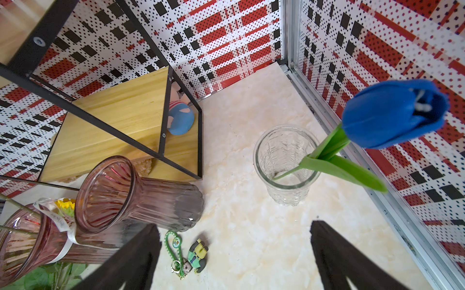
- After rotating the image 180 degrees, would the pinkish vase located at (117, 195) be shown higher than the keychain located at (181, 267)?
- no
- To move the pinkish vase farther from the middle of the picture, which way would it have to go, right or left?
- left
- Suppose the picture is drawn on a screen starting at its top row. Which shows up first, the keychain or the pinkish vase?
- the pinkish vase
